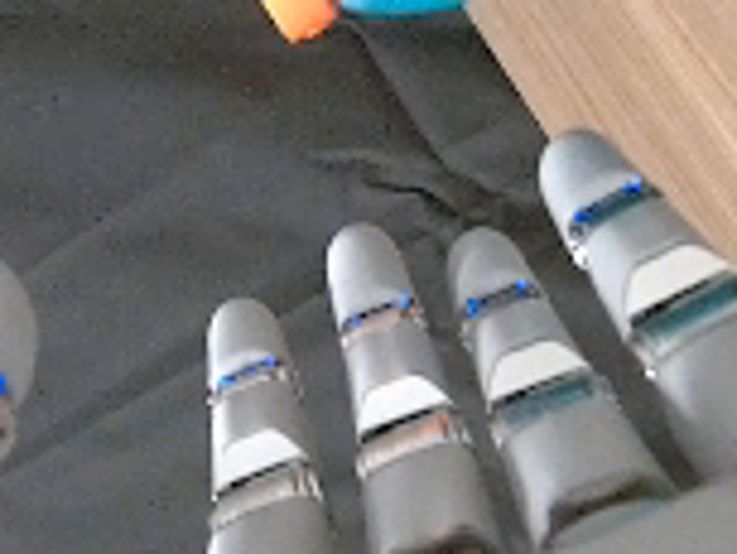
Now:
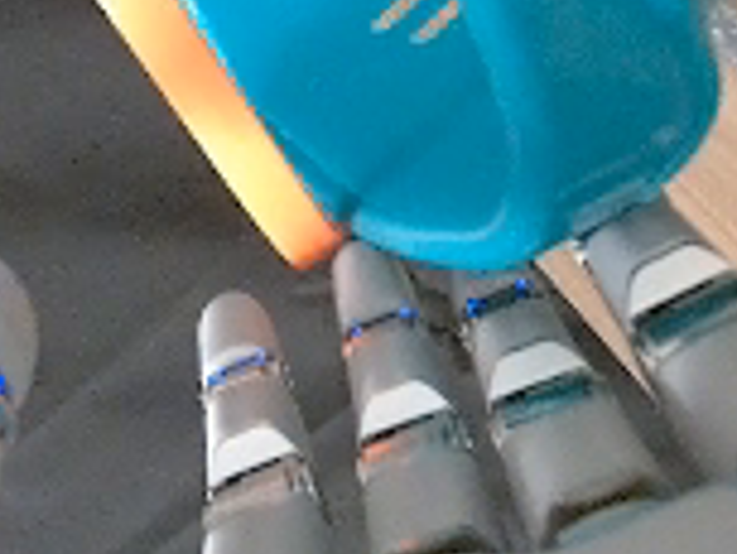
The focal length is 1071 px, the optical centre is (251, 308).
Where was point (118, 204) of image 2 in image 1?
[155, 50]
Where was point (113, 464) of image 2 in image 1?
[119, 303]
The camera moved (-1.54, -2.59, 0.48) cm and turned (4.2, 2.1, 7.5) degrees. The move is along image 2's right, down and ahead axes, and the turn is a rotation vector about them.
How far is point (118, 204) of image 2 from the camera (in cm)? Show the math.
Same point in image 1: (155, 50)
Lens distortion: small, but non-square pixels can throw off triangulation
Estimated depth: about 59.7 cm
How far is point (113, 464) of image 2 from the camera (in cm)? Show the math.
Same point in image 1: (119, 303)
Lens distortion: small, but non-square pixels can throw off triangulation
Estimated depth: about 56.5 cm
